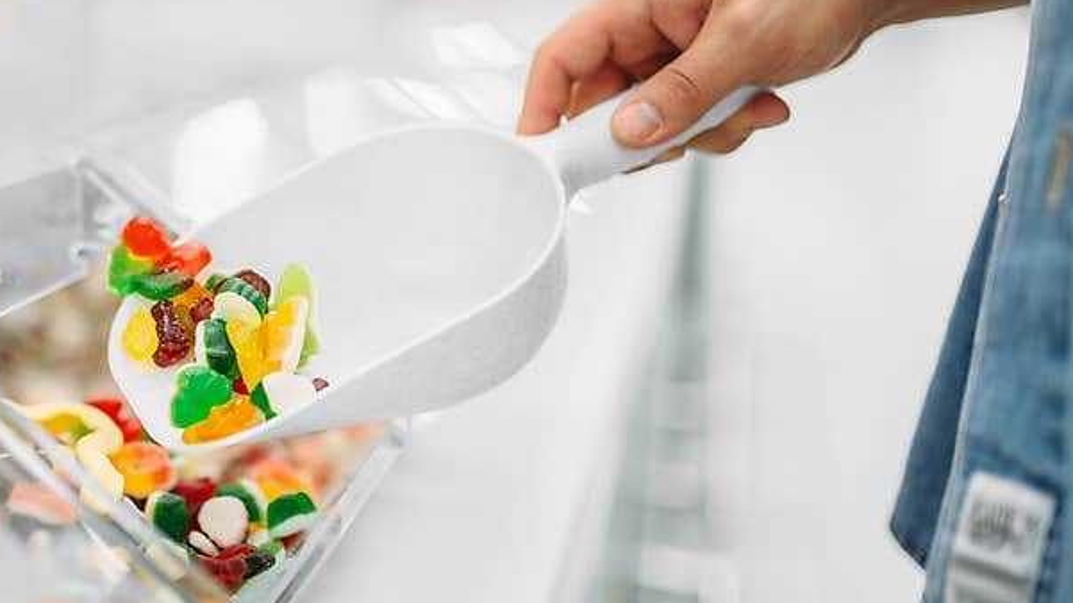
gripper aperture needed for the scoop handle at (609, 156)? Reply in plain English.
27 mm wide.
What width must the gripper clear to close on the white plastic scoop at (413, 264)? Reply in plain English.
roughly 104 mm
How far back from the lens is the gummy candy at (299, 289)? Reply in plain English.
604 mm.
